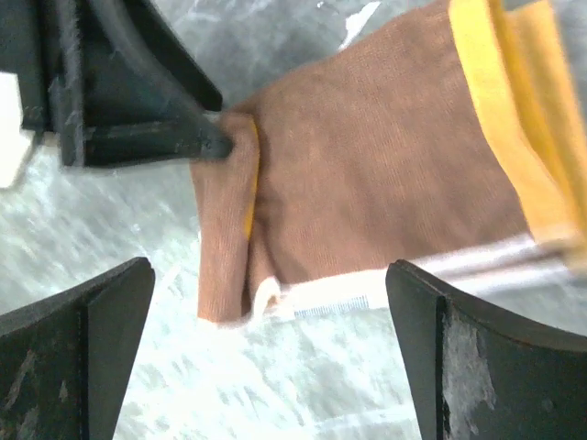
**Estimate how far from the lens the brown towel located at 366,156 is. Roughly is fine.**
0.21 m.

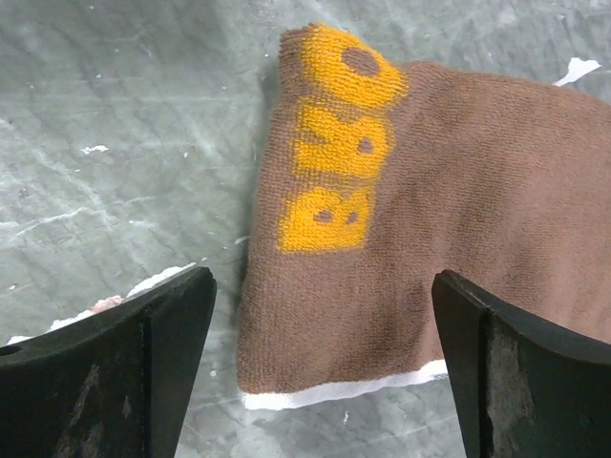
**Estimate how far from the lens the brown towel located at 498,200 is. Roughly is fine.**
0.17 m.

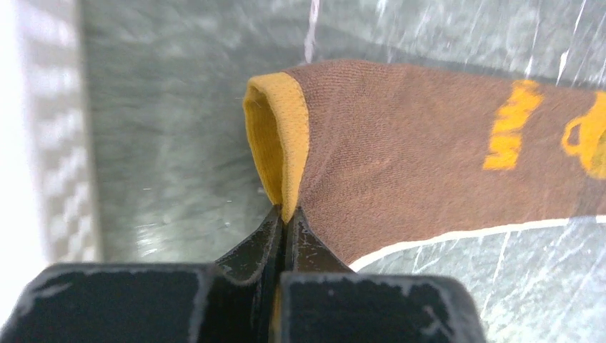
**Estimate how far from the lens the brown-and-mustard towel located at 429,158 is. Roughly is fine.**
0.22 m.

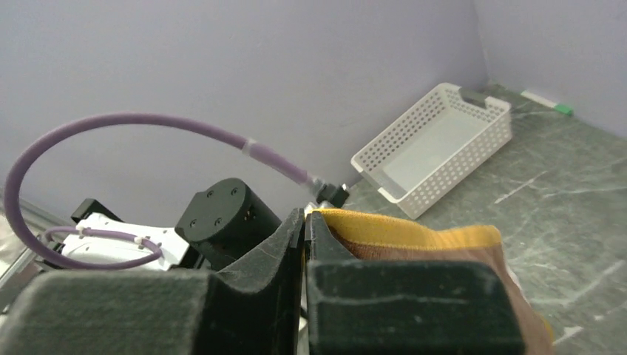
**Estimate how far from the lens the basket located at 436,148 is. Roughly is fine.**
0.76 m.

